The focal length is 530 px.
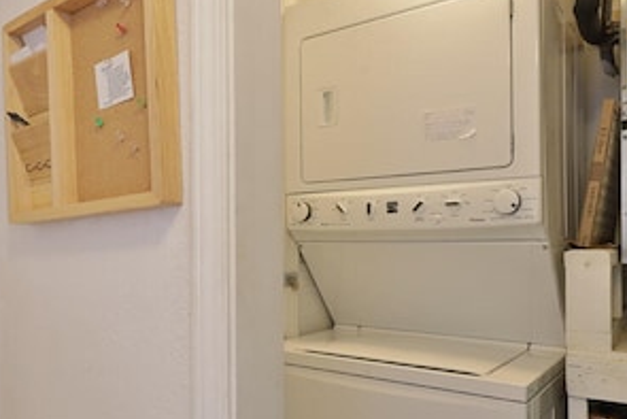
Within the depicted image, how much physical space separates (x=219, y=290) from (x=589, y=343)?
1.22 metres

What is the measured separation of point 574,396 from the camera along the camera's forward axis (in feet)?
5.15

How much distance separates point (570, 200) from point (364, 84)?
31.1 inches

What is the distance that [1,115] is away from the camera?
114 centimetres

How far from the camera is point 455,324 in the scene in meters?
1.91

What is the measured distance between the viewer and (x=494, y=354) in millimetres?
1754

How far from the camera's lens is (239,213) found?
806mm

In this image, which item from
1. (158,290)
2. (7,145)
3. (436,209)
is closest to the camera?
(158,290)

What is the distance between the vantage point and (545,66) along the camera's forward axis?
5.48 ft

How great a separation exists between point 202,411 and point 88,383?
303 millimetres

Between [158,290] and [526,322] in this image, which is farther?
[526,322]

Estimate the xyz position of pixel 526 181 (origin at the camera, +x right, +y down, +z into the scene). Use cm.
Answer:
(57, -7, 160)

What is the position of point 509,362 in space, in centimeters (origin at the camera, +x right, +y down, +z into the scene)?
(56, 46, 164)

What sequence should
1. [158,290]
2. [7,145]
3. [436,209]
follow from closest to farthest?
[158,290]
[7,145]
[436,209]

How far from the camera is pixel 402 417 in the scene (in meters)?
1.53

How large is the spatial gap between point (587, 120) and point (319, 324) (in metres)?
1.35

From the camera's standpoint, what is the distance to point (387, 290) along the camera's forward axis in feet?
6.51

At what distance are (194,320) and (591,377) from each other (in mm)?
1226

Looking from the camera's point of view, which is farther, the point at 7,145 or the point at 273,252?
the point at 7,145

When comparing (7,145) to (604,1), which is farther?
(604,1)

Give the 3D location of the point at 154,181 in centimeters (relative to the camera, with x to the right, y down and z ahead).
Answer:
(-25, -4, 81)

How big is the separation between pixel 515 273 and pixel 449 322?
0.29 meters

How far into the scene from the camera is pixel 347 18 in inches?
75.4
